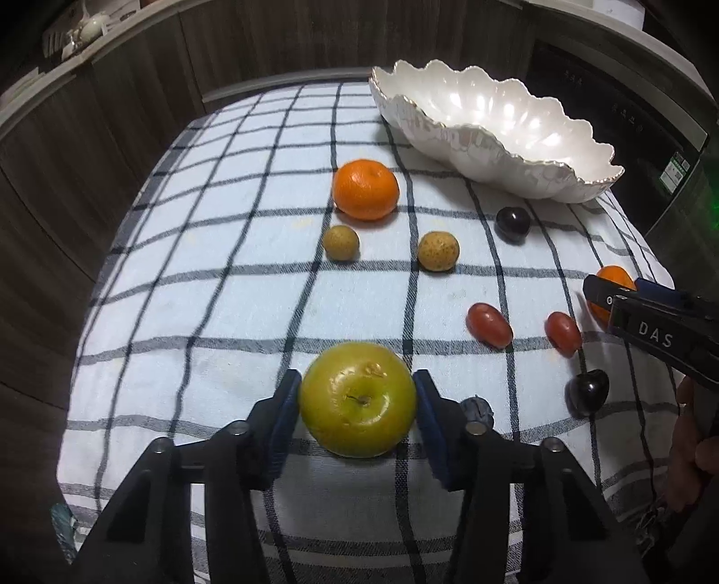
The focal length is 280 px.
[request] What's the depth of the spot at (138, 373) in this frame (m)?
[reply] 0.132 m
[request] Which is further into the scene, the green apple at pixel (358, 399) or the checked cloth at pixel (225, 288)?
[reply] the checked cloth
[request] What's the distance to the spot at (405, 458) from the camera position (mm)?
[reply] 116 mm
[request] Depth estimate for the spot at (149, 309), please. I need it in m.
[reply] 0.155 m
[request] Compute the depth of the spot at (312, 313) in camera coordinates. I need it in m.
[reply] 0.155 m
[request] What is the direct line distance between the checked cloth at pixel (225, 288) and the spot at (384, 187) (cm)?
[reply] 12.3 cm
